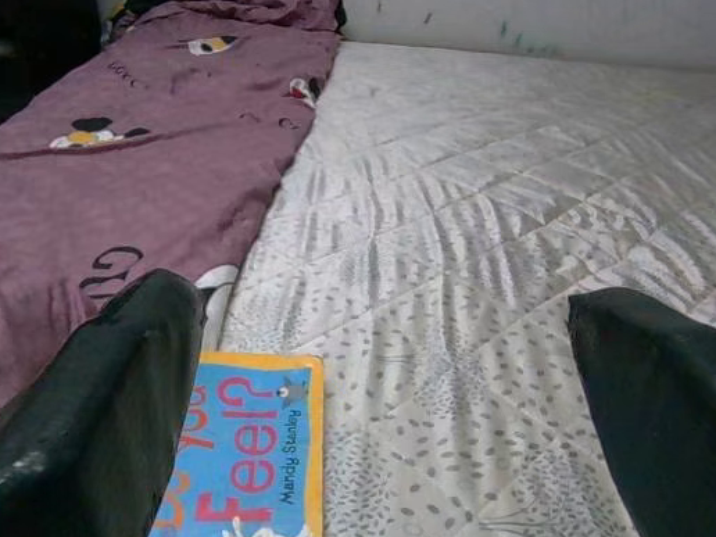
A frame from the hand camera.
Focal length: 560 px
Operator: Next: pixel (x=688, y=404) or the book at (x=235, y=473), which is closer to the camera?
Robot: pixel (x=688, y=404)
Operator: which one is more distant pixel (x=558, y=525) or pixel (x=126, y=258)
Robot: pixel (x=126, y=258)
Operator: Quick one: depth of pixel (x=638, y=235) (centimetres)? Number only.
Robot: 68.7
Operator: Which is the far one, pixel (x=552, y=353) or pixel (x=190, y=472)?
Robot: pixel (x=552, y=353)
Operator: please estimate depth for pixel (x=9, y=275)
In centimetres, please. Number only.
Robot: 40.4
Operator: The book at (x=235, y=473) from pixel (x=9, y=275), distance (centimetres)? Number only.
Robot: 22.2
